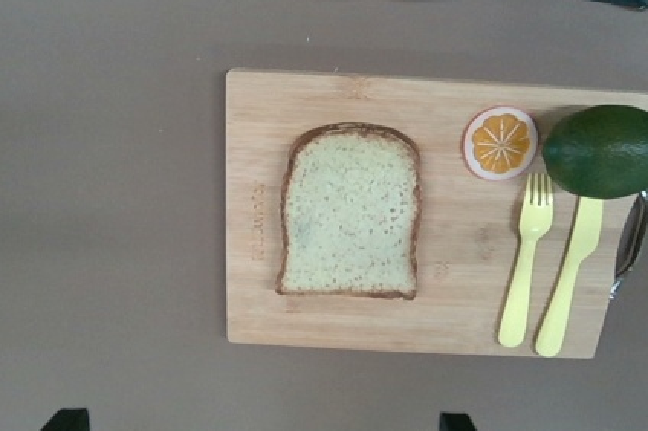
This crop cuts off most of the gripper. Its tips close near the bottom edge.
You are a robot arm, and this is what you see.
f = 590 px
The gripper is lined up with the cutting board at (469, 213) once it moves 14 cm to the right and 2 cm up.
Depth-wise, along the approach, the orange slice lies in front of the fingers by 29 cm.
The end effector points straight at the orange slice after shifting 16 cm to the right and 8 cm up.
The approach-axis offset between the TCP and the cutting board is 31 cm.
